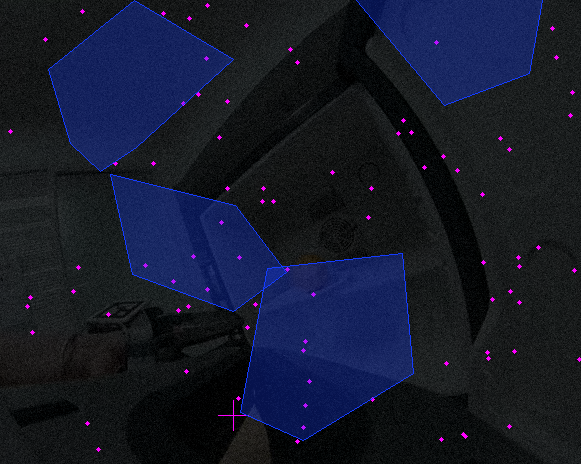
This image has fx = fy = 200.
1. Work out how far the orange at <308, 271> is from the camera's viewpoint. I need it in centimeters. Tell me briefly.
The orange at <308, 271> sits about 34.5 centimetres away.
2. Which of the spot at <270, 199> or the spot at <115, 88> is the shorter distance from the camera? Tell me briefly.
Should be the spot at <270, 199>.
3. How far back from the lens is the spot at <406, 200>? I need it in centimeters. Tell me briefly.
Maybe 39.3 centimetres.
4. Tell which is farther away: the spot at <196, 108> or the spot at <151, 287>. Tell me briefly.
The spot at <196, 108> is further away.
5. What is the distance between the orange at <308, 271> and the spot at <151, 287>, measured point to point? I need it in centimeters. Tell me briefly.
Close to 157.0 centimetres.
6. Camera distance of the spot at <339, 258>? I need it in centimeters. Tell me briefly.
Its depth is about 48.7 centimetres.
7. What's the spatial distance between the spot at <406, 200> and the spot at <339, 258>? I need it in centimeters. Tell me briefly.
Around 19.9 centimetres, point to point.
